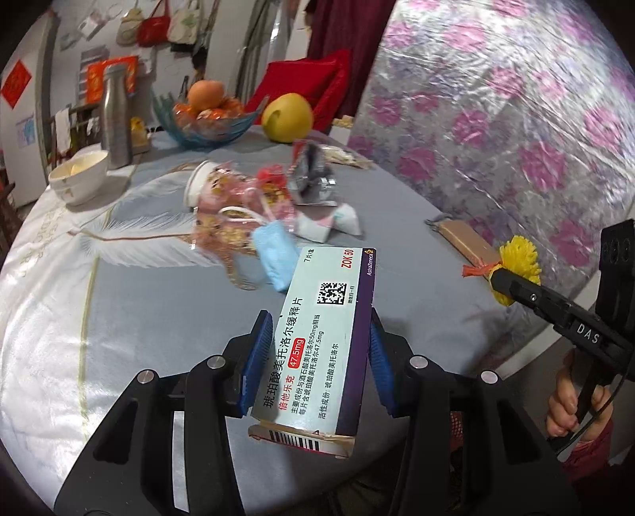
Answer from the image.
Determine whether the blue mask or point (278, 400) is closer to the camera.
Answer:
Point (278, 400).
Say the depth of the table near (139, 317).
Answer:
Roughly 6.3 inches.
